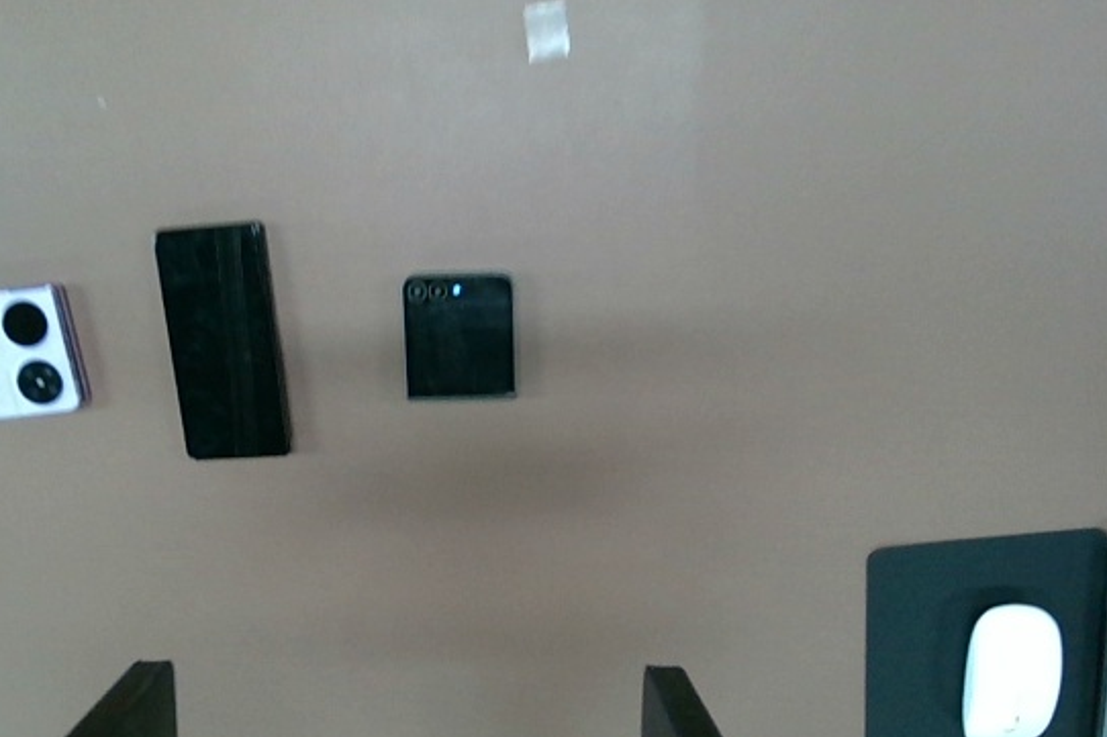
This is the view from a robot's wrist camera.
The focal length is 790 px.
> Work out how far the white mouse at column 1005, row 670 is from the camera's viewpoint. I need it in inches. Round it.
It's roughly 21 in from the lens.
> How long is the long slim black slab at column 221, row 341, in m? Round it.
Best guess, 0.15 m.
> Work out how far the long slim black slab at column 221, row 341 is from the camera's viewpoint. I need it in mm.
Approximately 524 mm.
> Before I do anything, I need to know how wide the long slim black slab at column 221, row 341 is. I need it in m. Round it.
Around 0.07 m across.
